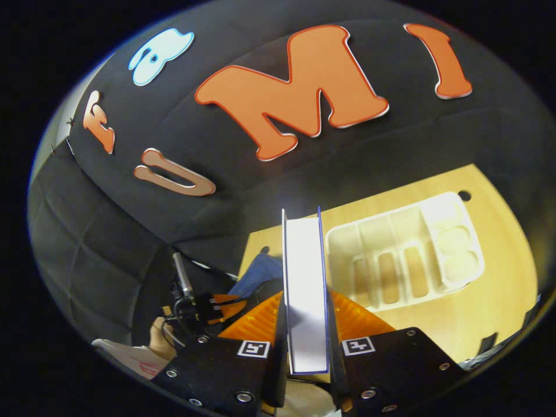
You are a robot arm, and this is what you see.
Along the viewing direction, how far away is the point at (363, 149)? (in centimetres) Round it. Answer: 44 cm.
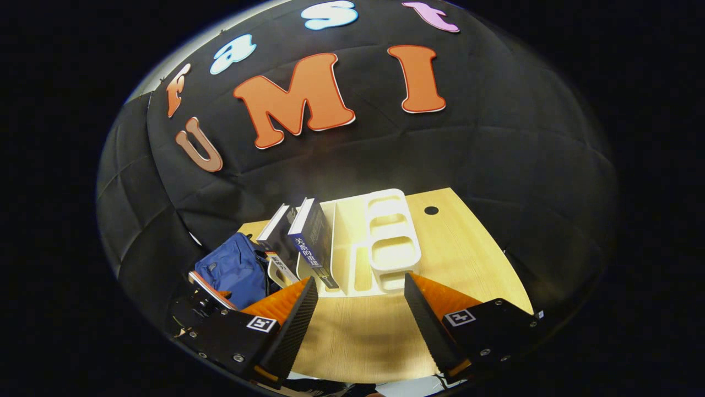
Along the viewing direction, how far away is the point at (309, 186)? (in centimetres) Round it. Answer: 70 cm.
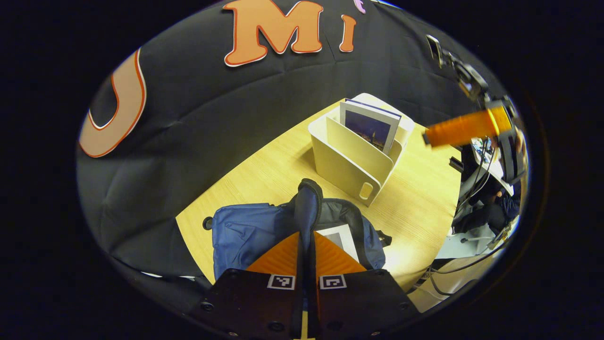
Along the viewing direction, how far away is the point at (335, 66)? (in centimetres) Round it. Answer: 54 cm.
